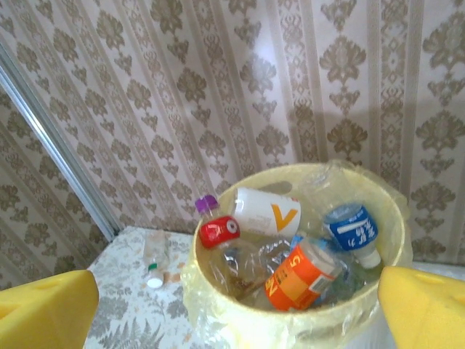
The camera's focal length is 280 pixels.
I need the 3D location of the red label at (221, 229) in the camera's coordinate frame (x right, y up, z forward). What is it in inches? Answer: [-0.7, -2.9, 14.8]
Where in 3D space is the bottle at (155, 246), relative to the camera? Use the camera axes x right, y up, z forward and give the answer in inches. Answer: [-9.2, -8.5, 33.2]
